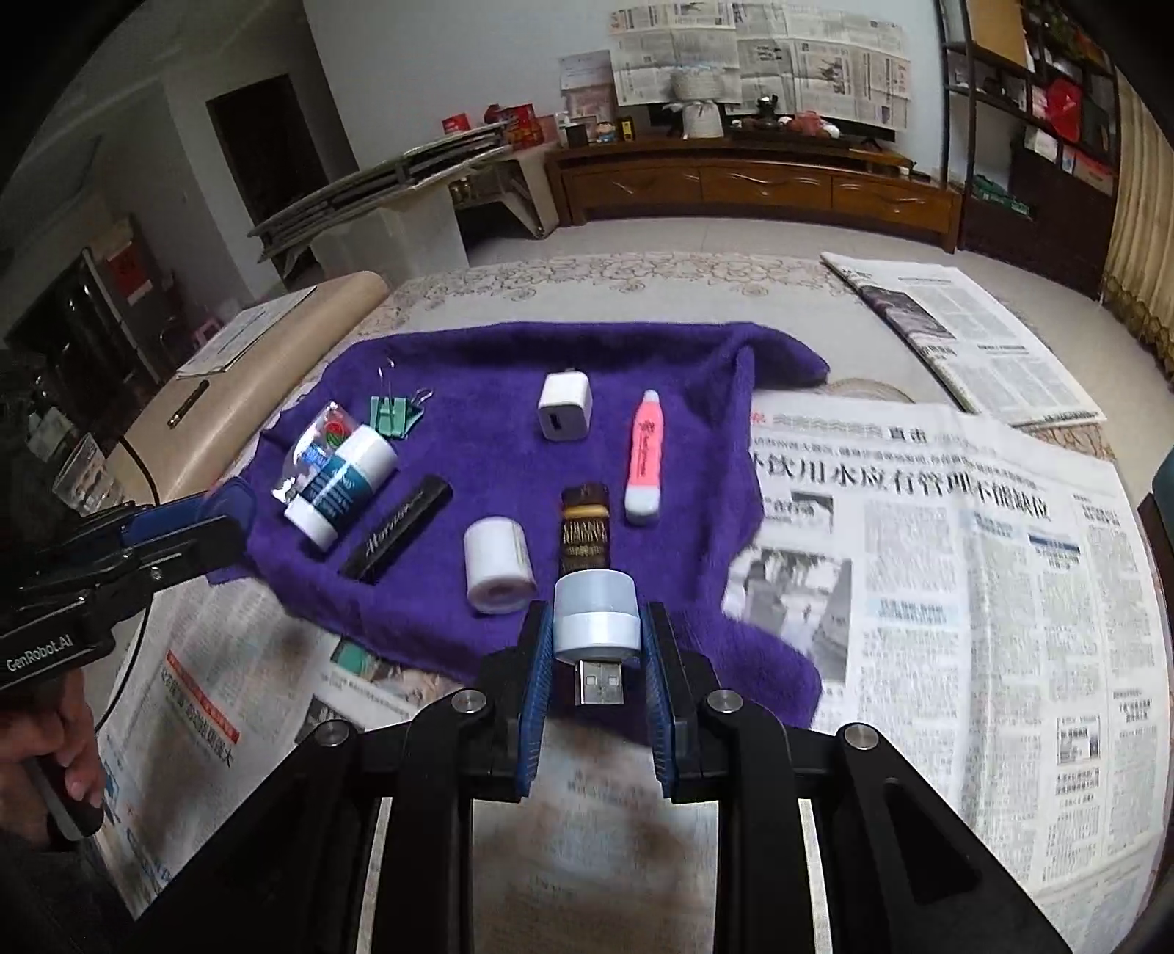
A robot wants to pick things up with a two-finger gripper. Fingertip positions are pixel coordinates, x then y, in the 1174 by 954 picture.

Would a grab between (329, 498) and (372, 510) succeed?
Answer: Yes

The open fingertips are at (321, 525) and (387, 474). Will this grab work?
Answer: No

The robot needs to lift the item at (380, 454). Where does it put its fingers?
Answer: [[300, 540], [410, 458]]

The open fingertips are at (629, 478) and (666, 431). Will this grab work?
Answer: No

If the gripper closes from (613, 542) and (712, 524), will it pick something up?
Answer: No

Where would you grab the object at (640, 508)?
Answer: [[613, 454], [685, 453]]

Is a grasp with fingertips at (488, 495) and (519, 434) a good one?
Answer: No

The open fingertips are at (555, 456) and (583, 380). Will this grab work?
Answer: Yes

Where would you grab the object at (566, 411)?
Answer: [[533, 418], [610, 412]]

